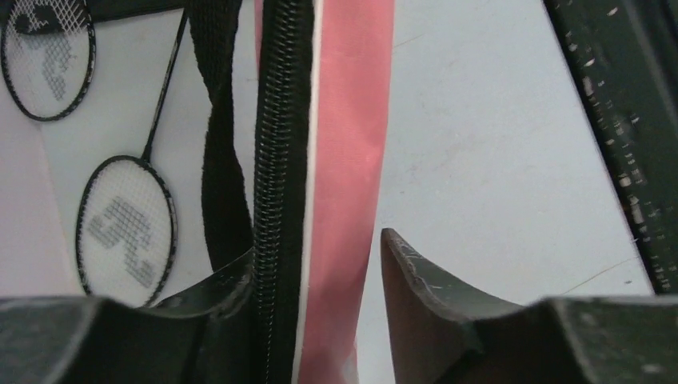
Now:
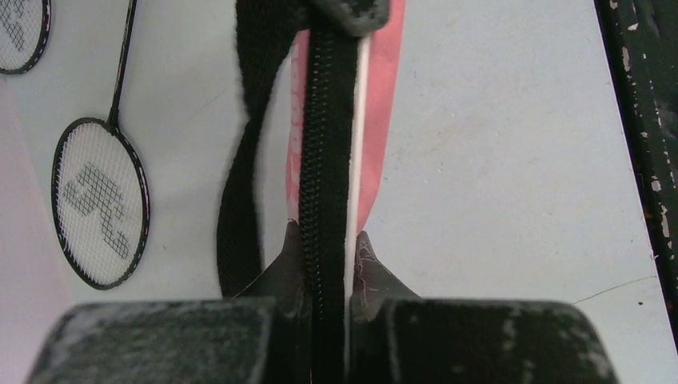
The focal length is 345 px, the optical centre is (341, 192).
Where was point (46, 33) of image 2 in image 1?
[88, 84]
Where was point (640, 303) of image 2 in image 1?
[628, 282]
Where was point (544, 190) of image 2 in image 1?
[537, 192]
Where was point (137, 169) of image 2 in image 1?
[168, 199]
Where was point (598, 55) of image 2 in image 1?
[567, 84]
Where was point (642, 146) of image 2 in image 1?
[609, 151]
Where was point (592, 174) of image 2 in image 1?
[575, 176]
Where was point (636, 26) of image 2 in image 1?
[591, 62]
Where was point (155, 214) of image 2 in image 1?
[182, 241]
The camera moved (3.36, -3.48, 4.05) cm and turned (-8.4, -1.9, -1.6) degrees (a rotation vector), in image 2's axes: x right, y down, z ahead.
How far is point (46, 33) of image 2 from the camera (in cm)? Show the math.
Same point in image 1: (88, 84)
Lens distortion: small
With the camera's turn undone = (88, 84) rotated by (8.4, 1.9, 1.6) degrees = (95, 21)
Disparity in x = 95 - 46 = 49 px
Pixels from centre = 95 - 341 = -246 px
Depth = (focal length * move right - pixels from centre * move ahead) / disparity = (345 * 3.36 - (-246) * 4.05) / 49 = (1159.2 - (-996.3)) / 49 = 2155.5 / 49 = 44.0 cm
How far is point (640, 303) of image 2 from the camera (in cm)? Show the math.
Same point in image 1: (628, 282)
Lens distortion: small
With the camera's turn undone = (628, 282) rotated by (8.4, 1.9, 1.6) degrees = (637, 239)
Disparity in y = 239 - 303 = -64 px
Pixels from centre = 239 - 192 = 47 px
Depth = (focal length * move down - pixels from centre * move ahead) / disparity = (345 * (-3.48) - 47 * 4.05) / (-64) = (-1200.6 - 190.35) / (-64) = -1390.95 / (-64) = 21.7 cm
